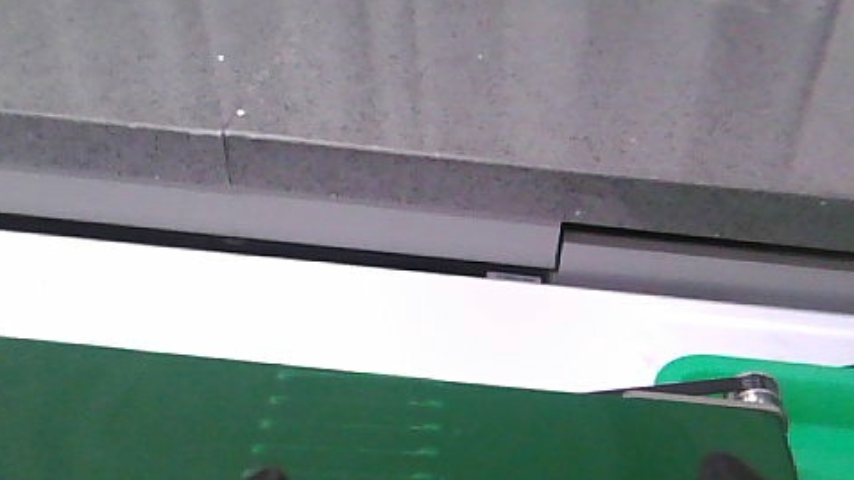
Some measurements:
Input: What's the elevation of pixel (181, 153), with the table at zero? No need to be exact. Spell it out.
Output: eight centimetres
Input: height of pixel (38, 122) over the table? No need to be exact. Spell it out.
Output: nine centimetres
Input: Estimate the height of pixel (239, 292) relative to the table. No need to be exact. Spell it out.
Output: zero centimetres
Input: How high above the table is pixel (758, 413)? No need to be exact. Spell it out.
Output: seven centimetres
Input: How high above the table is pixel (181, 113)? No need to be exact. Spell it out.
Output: nine centimetres
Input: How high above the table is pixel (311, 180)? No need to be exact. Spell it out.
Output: seven centimetres
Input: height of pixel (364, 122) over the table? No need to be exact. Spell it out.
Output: nine centimetres
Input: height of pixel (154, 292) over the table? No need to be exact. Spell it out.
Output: zero centimetres
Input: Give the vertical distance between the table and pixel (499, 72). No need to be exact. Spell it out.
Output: nine centimetres
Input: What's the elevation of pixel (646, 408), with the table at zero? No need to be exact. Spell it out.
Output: seven centimetres
